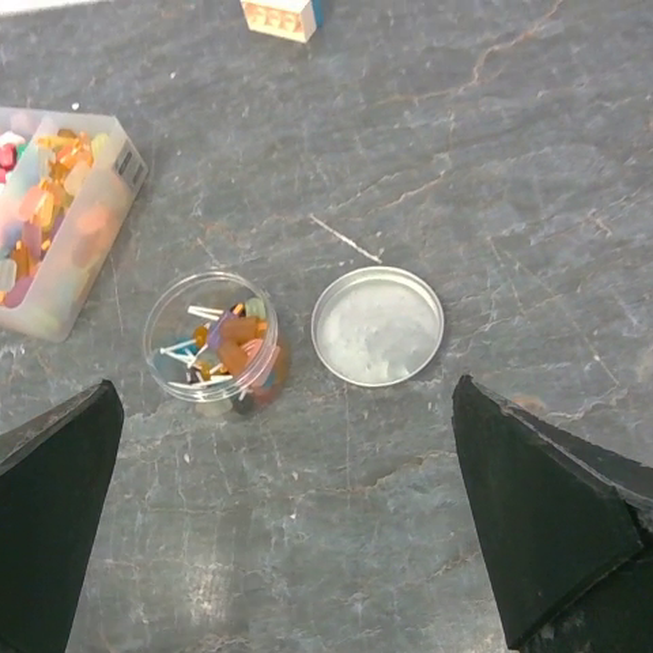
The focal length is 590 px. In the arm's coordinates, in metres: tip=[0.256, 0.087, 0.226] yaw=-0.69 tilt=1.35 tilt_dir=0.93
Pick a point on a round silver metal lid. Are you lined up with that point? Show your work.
Round silver metal lid: at (376, 323)
Spot straight below the gripper: (369, 519)
Gap right in the picture: about 0.013 m
Gap up in the picture: about 0.125 m
Picture right, in the arm's axes = (cos(yaw), sin(yaw)) = (cos(-0.69), sin(-0.69)) = (0.771, -0.637)
Picture up, in the arm's axes = (-sin(yaw), cos(yaw)) = (0.637, 0.771)
Move = gap right * picture right + gap up * picture up = 0.013 * (0.771, -0.637) + 0.125 * (0.637, 0.771) = (0.090, 0.088) m
New position = tip + move = (0.256, 0.087) + (0.090, 0.088) = (0.346, 0.175) m
Distance to move = sqrt(0.090^2 + 0.088^2) = 0.126 m
Lined up (within 0.02 m)? 0.126 >= 0.02, so no
